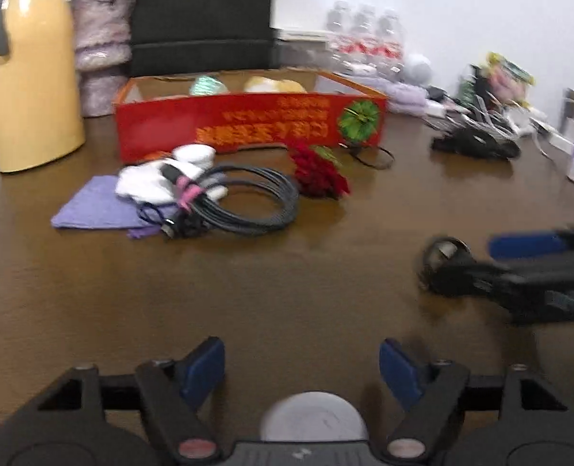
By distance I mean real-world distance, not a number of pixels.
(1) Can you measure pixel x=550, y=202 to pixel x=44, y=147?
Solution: approx. 646 millimetres
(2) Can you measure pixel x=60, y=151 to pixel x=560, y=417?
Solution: approx. 502 millimetres
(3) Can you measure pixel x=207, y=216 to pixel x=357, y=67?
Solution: approx. 533 millimetres
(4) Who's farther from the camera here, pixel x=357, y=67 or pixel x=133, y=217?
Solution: pixel x=357, y=67
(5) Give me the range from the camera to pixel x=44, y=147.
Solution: approx. 361 millimetres
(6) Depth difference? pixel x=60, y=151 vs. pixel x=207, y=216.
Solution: approx. 137 millimetres
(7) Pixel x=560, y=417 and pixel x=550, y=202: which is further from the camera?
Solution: pixel x=550, y=202
